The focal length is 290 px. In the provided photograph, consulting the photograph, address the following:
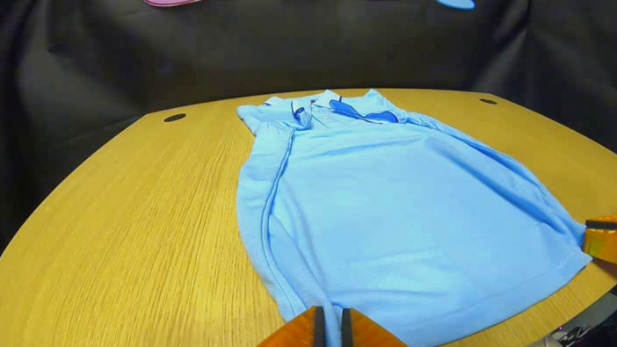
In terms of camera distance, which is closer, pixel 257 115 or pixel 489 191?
pixel 489 191

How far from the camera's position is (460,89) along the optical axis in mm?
794

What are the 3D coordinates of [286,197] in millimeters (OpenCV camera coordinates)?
(-21, 24, 257)

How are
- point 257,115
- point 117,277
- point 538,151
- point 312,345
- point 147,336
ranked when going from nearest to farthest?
point 312,345, point 147,336, point 117,277, point 538,151, point 257,115

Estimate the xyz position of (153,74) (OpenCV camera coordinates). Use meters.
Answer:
(-0.420, -0.315, 0.634)

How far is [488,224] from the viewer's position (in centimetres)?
20.1

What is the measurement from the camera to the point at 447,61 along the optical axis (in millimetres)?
745

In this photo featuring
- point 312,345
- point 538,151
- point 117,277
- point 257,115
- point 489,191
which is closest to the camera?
point 312,345

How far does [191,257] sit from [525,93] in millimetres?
969

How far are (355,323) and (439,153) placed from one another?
0.275 meters

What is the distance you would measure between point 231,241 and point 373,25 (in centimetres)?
73.4

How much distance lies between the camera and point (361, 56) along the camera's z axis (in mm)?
712

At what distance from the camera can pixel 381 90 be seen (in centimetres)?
69.0

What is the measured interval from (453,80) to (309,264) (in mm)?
865

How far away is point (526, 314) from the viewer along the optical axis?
0.117 m

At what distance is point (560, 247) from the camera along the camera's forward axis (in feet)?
0.520

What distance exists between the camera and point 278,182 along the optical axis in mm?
281

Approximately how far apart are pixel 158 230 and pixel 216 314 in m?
0.117

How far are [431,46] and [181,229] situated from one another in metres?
0.842

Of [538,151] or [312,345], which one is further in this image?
[538,151]

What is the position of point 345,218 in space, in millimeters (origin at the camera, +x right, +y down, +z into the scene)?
(31, 42, 226)

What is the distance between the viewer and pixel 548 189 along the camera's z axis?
0.246 m

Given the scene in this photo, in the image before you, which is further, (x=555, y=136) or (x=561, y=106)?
(x=561, y=106)
